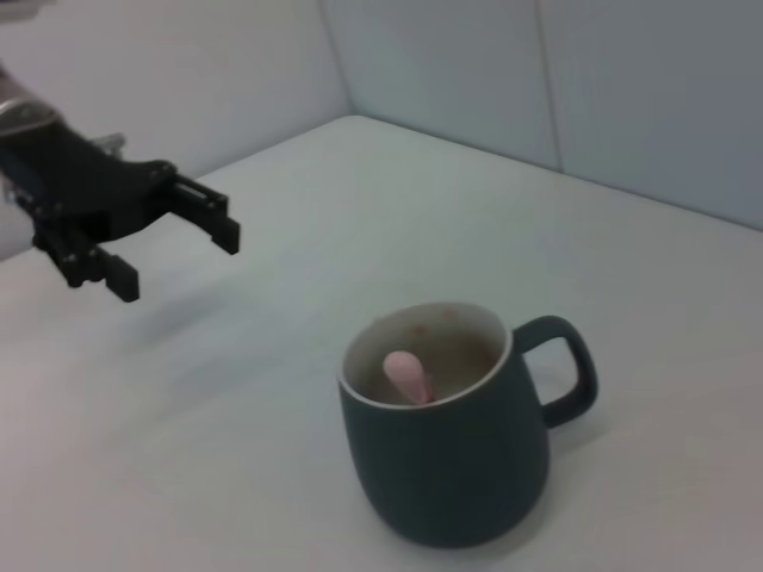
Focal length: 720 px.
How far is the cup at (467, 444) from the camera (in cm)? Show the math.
Physical size ≈ 11.7 cm
Edges: (467, 304), (467, 546)
Size in pixels = 546 − 304 = 242 px
Distance = focal length × physical size / size in pixels = 720 × 11.7 / 242 = 34.8 cm
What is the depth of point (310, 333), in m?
0.55
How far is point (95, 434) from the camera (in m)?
0.51
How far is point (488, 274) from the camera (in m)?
0.55
